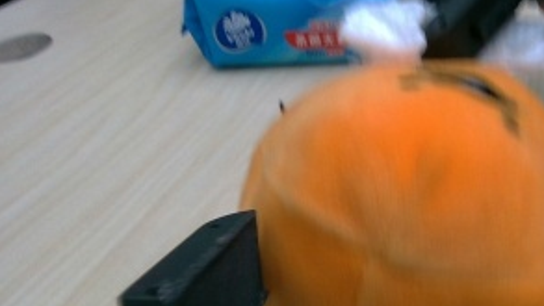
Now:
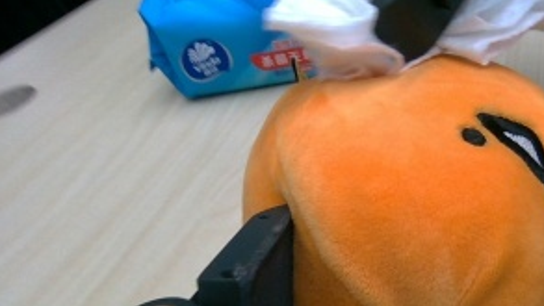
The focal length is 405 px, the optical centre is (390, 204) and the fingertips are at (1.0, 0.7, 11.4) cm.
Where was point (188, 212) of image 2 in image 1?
[213, 179]
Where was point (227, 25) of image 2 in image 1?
out of view
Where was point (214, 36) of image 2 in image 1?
[253, 7]
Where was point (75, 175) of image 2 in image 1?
[95, 129]
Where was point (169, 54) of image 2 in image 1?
[204, 20]
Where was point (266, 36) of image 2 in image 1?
[304, 14]
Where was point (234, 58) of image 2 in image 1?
[269, 32]
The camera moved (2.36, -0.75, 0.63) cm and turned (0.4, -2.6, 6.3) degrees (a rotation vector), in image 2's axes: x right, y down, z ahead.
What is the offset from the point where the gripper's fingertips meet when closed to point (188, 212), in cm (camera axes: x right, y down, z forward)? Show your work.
In image 1: (213, 179)
Lens distortion: small
With the camera's turn undone = (213, 179) rotated by (-0.4, 2.6, -6.3) degrees = (233, 200)
Disparity in x = 233 - 188 = 45 px
Pixels from centre = 233 - 390 = -157 px
Depth = (focal length * move right - pixels from centre * move ahead) / disparity = (405 * 2.36 - (-157) * 0.63) / 45 = (955.8 - (-98.91)) / 45 = 1054.71 / 45 = 23.4 cm
Right of the camera = (x - centre x) * depth / focal length = (188 - 390) * 23.4 / 405 = -11.7 cm
Down from the camera = (y - centre y) * depth / focal length = (212 - 204) * 23.4 / 405 = 0.5 cm
Offset = (right, down, depth) - fingertips = (-11.7, 0.5, 23.4) - (1.0, 0.7, 11.4) = (-12.7, -0.2, 12.0) cm
Between the fingers? no
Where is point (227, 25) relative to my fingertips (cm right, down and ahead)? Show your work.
In image 1: out of view, so can't triangulate
Depth by eye: about 26.6 cm
Right of the camera: about -10.8 cm
Down from the camera: about -11.9 cm
Offset = (right, down, depth) - fingertips = (-10.8, -11.9, 26.6) - (1.0, 0.7, 11.4) = (-11.8, -12.6, 15.2) cm
Between the fingers? no
